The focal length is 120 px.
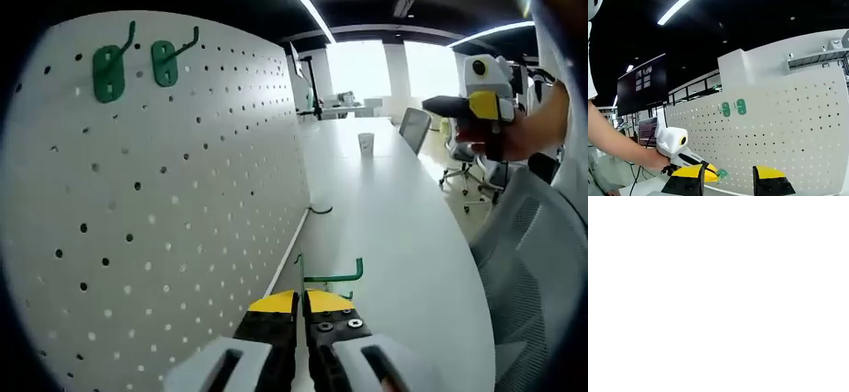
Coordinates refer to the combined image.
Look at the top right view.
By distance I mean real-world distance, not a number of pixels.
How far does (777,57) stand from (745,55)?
31.85 inches

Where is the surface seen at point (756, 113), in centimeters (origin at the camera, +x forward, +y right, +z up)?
(31.7, 10.2, -4.0)

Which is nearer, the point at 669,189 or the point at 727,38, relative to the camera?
the point at 669,189

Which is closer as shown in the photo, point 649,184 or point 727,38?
point 649,184

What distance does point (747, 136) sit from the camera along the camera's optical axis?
331mm

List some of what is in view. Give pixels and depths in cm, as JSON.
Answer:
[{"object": "dark wall screen", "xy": [640, 90], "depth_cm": 77.6}]

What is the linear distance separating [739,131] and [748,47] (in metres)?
3.068

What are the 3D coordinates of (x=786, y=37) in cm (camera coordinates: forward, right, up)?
(239.4, 159.0, 148.8)

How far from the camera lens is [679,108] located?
1.685 feet

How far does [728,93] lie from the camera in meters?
0.371

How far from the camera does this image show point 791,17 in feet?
5.784

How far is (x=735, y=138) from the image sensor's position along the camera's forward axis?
1.163 ft

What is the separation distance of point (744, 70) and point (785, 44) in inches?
46.64

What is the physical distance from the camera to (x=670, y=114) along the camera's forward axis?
1.838 ft

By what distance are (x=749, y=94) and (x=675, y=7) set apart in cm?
175.8

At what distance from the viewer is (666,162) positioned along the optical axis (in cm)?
26.4

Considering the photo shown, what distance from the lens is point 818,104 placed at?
0.731ft

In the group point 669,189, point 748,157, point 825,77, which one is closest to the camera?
point 669,189
